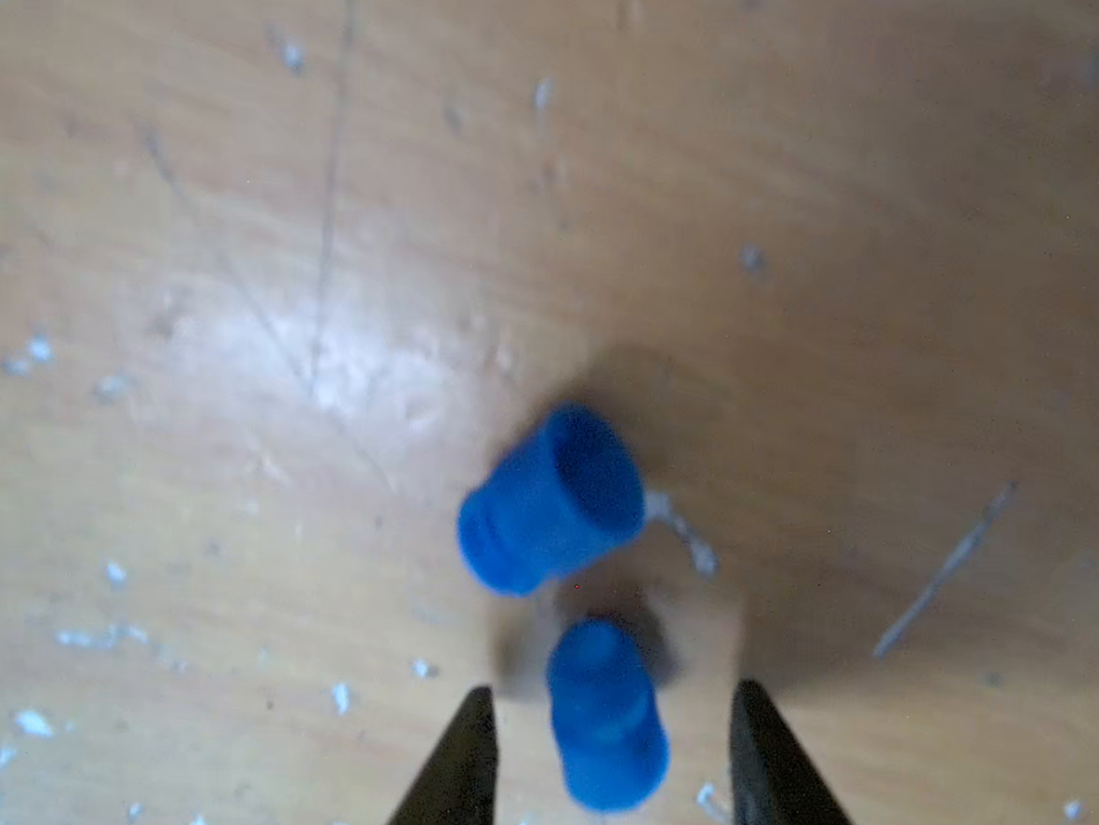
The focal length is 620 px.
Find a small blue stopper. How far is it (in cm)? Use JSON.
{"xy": [608, 729], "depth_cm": 8.0}
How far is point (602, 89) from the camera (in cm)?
6.1
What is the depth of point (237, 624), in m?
0.094
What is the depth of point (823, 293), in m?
0.068
